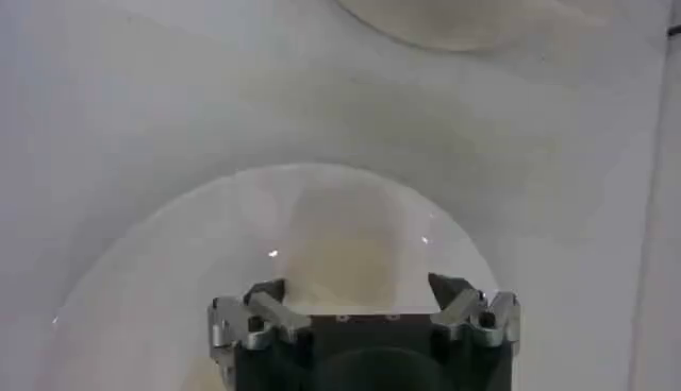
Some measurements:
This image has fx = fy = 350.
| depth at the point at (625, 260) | 0.32 meters |
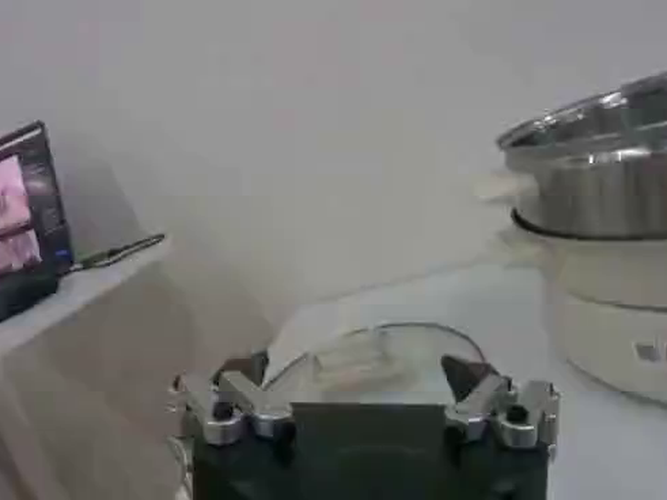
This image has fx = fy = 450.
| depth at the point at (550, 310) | 0.43 meters |
